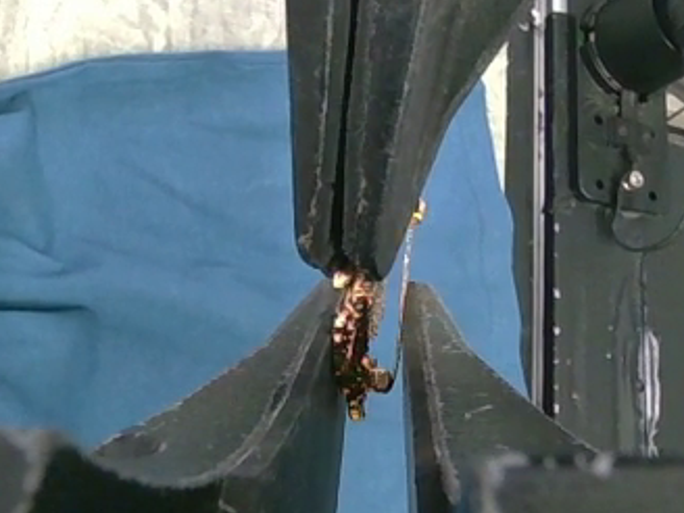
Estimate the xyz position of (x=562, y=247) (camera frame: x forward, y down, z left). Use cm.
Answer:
(45.1, -0.5, -12.4)

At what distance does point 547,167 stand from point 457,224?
0.249 ft

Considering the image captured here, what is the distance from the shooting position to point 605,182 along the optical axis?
0.461m

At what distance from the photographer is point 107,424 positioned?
0.340 m

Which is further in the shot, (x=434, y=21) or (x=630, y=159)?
(x=630, y=159)

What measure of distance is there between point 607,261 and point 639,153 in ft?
0.228

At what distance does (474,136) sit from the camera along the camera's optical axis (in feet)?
1.431

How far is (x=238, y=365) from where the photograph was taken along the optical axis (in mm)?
103

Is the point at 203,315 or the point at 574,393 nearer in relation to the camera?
the point at 203,315

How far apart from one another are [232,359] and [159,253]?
55 millimetres

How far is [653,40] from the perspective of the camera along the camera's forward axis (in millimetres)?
427

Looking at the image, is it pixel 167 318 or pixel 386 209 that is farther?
pixel 167 318

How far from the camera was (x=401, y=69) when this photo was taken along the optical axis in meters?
0.101

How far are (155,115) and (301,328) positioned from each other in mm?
273

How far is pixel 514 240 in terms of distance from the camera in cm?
44.0

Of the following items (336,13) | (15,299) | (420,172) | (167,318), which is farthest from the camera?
(167,318)

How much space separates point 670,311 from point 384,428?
0.198m

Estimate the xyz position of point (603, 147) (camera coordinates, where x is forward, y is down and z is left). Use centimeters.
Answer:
(46.4, -6.4, -15.3)

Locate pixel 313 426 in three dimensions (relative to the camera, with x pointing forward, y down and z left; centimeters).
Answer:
(10.1, 2.0, 0.3)

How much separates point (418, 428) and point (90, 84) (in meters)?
0.310

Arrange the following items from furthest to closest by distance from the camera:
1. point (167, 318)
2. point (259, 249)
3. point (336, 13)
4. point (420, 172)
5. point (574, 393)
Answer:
point (574, 393) > point (259, 249) > point (167, 318) > point (420, 172) > point (336, 13)

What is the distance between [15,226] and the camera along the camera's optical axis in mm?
329

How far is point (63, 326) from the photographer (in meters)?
0.330
